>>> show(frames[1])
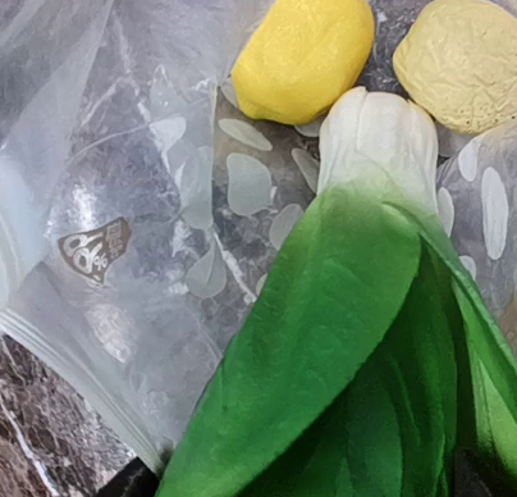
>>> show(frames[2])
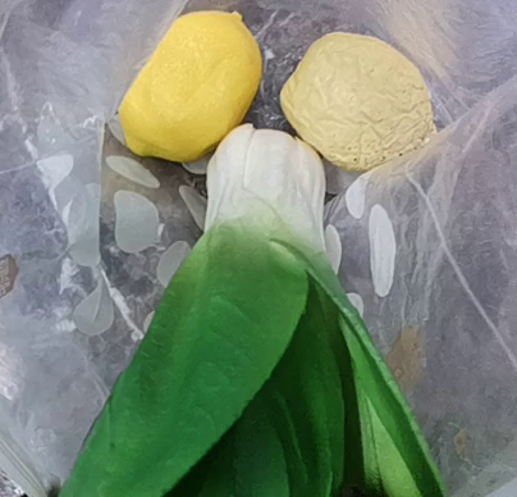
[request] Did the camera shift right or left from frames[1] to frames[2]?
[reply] Right
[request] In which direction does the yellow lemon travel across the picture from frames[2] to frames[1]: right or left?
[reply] Right
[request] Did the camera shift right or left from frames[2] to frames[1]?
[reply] Left
